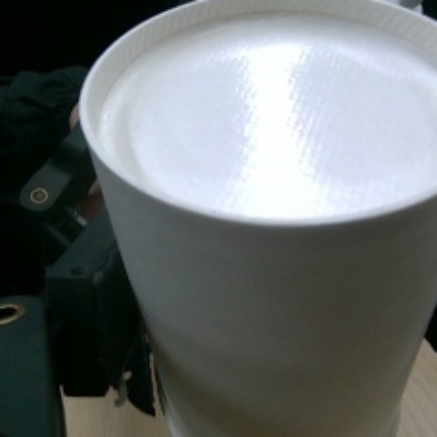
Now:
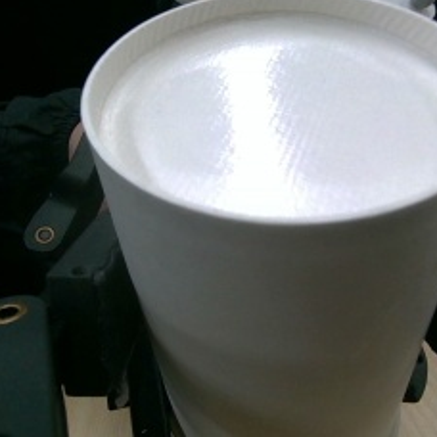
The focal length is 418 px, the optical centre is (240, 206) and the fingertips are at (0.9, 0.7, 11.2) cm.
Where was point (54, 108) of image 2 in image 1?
[58, 83]
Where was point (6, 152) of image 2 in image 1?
[10, 124]
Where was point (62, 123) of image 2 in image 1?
[64, 98]
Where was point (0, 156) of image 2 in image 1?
[4, 128]
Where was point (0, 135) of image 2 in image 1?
[4, 108]
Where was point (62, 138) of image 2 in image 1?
[64, 112]
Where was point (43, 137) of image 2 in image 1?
[45, 110]
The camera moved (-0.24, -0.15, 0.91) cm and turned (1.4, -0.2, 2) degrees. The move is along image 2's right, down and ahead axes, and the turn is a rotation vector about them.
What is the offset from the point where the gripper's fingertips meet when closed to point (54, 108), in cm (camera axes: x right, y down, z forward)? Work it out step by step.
Match in image 1: (58, 83)
Lens distortion: small
Without the rotation = (58, 83) rotated by (-1.4, 0.2, -2) degrees = (57, 101)
Parallax in y = 101 - 108 = -7 px, too small to triangulate
Depth by eye: about 27.4 cm
Right of the camera = (x - centre x) * depth / focal length = (54 - 240) * 27.4 / 418 = -12.2 cm
Down from the camera = (y - centre y) * depth / focal length = (108 - 206) * 27.4 / 418 = -6.4 cm
Offset = (right, down, depth) - fingertips = (-12.2, -6.4, 27.4) - (0.9, 0.7, 11.2) = (-13.1, -7.1, 16.2) cm
If I closed now, would that point be between the fingertips? no
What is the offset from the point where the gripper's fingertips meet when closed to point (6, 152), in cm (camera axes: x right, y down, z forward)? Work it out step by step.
Match in image 1: (10, 124)
Lens distortion: small
Without the rotation = (10, 124) rotated by (-1.4, 0.2, -2) degrees = (10, 143)
Parallax in y = 143 - 152 = -9 px, too small to triangulate
Depth by eye: about 27.0 cm
Right of the camera = (x - centre x) * depth / focal length = (6 - 240) * 27.0 / 418 = -15.1 cm
Down from the camera = (y - centre y) * depth / focal length = (152 - 206) * 27.0 / 418 = -3.5 cm
Offset = (right, down, depth) - fingertips = (-15.1, -3.5, 27.0) - (0.9, 0.7, 11.2) = (-16.0, -4.2, 15.8) cm
If I closed now, would that point be between the fingertips? no
